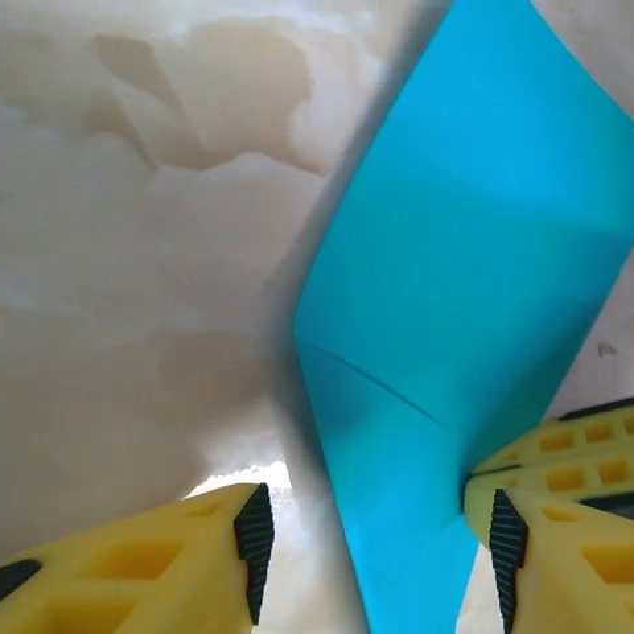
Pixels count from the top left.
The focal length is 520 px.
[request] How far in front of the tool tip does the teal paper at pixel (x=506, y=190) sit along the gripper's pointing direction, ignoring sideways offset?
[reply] ~7.7 cm
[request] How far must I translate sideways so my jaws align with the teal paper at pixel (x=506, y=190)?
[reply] Right by 3.4 cm
